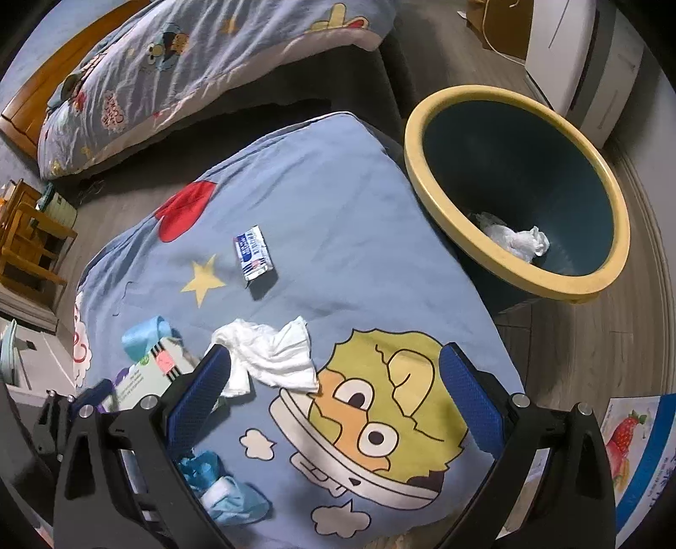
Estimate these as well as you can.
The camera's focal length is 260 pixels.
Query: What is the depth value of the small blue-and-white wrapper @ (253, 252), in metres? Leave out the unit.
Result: 0.211
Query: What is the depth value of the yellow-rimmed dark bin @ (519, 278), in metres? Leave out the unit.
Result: 0.142
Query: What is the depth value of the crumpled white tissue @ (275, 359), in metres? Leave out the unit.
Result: 0.179
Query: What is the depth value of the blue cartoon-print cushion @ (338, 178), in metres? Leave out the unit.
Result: 0.229
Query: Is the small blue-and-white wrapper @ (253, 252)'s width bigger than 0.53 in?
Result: yes
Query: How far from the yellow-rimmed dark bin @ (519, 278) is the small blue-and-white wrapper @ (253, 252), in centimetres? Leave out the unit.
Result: 20.5
